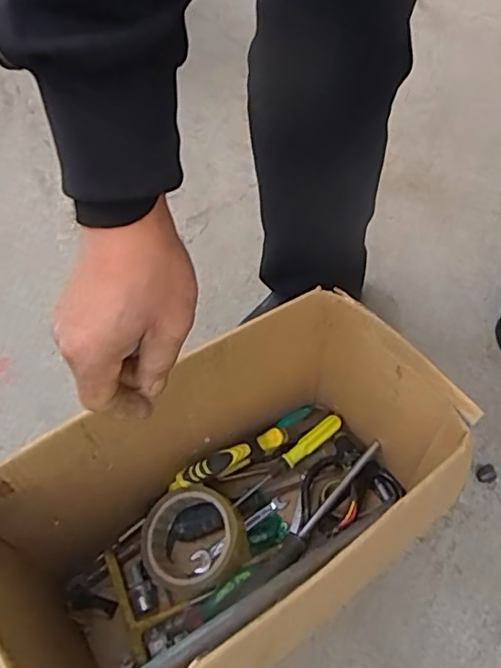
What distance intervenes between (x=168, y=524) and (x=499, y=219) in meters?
0.679

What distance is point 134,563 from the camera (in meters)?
0.621

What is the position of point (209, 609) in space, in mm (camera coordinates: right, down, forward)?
(-33, 253, 563)

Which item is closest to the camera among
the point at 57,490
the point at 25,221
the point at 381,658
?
the point at 57,490

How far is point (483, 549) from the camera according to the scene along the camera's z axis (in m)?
0.627

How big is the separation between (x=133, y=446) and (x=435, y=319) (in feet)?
1.508

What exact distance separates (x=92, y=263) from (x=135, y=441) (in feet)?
0.844

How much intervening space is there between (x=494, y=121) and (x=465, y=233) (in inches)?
12.28

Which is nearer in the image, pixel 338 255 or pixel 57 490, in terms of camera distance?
pixel 57 490

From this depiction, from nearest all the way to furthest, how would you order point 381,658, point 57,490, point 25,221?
point 57,490 < point 381,658 < point 25,221

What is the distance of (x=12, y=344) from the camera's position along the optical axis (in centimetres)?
81.4

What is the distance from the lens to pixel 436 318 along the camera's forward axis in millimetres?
790

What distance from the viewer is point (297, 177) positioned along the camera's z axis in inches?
22.79

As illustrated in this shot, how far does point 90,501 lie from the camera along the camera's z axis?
56.2 cm

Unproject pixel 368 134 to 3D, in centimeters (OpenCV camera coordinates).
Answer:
(11.4, -19.2, 51.6)

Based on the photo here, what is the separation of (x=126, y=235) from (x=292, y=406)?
42.8 cm

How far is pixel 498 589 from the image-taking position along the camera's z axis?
1.981 feet

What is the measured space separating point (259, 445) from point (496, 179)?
2.143 feet

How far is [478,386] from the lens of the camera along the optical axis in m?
0.731

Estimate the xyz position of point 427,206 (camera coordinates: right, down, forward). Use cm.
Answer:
(30.8, -22.3, 93.4)

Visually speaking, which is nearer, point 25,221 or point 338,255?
point 338,255

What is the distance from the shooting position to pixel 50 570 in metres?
0.562

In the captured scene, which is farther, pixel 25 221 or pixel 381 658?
pixel 25 221
